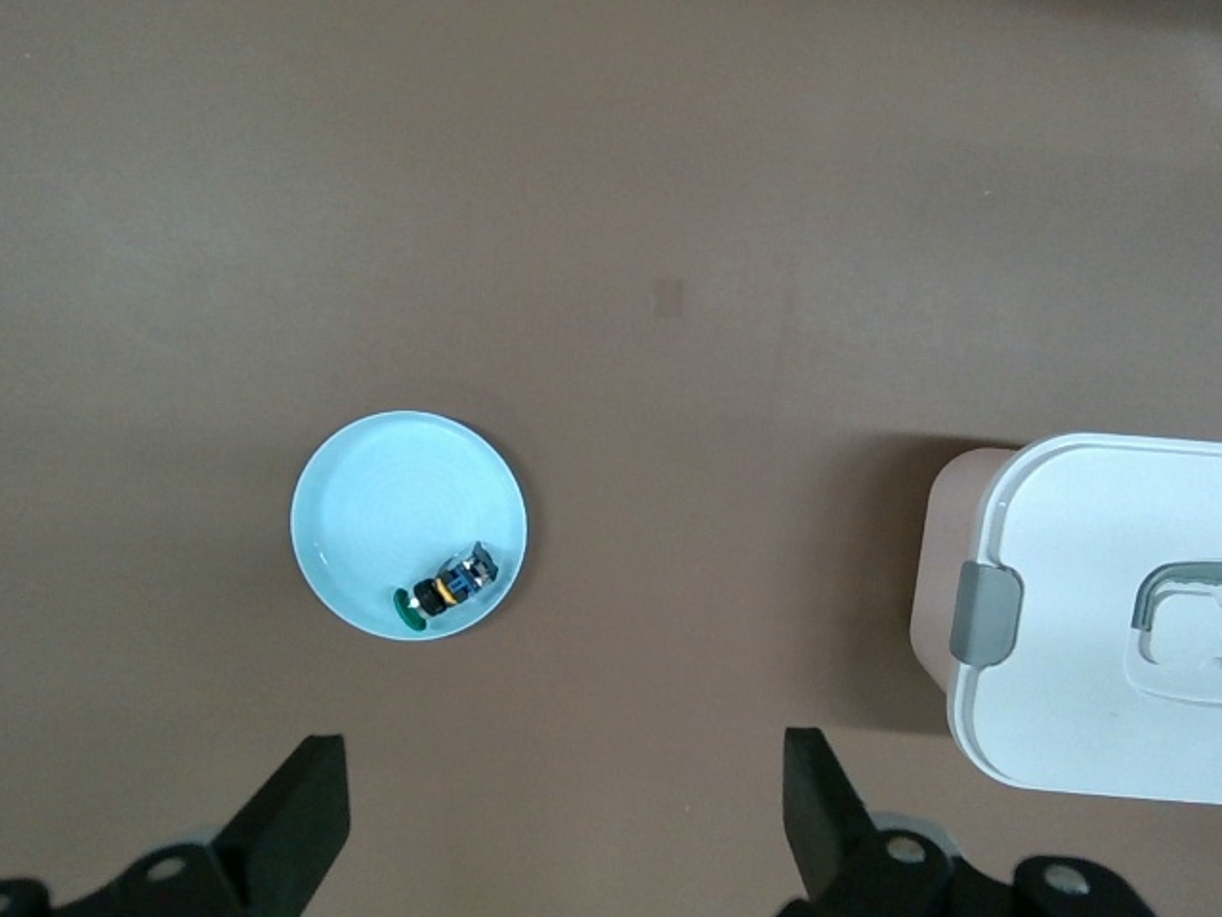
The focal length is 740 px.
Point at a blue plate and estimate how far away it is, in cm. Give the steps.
Position in the image: (373, 505)
Endpoints: (291, 526), (526, 526)
Span in the image = 526 - 291 = 235 px
Physical span ≈ 18.5 cm
Distance from the camera = focal length * physical span / span in the image = 740 * 18.5 / 235 = 58.3 cm
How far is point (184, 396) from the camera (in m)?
0.581
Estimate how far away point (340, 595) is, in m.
0.595
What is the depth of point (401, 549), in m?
0.598
